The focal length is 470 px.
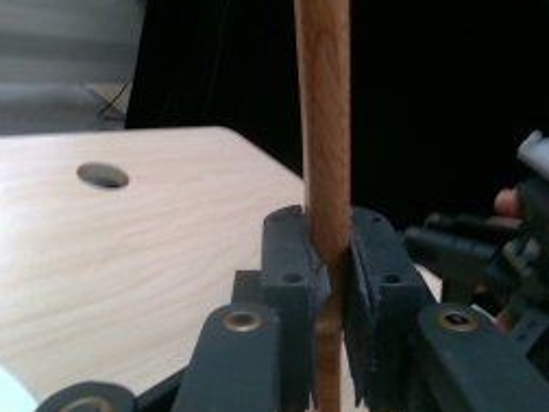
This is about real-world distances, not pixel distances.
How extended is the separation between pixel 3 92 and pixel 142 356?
1769mm

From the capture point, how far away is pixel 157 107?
1.44 m

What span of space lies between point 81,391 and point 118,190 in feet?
1.35

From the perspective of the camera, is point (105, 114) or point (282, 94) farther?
point (105, 114)

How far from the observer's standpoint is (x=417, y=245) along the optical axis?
0.866 feet

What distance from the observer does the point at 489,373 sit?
0.06 m

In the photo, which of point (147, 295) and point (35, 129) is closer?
point (147, 295)

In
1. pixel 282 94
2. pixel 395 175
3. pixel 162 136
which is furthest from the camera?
pixel 282 94

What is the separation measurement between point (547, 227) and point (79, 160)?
1.347ft

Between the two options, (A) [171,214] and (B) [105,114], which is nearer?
(A) [171,214]

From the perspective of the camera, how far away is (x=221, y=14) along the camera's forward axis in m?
1.33

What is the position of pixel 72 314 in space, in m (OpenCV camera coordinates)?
(-0.132, 0.071, 0.308)

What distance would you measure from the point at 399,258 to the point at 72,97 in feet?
6.91

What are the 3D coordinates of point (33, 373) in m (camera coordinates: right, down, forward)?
(-0.135, 0.094, 0.263)

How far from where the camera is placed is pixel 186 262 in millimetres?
394

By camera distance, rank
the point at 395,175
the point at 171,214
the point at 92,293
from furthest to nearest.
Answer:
the point at 395,175 → the point at 171,214 → the point at 92,293

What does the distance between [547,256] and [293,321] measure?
19.3 cm

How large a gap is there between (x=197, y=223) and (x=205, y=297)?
0.10 meters

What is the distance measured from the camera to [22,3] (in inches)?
53.68

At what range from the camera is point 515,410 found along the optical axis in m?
0.05

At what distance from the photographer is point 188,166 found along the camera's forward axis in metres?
0.54

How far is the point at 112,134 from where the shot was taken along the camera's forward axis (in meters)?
0.54

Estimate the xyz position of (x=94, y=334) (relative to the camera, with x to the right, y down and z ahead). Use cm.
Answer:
(-11.5, 8.2, 30.1)
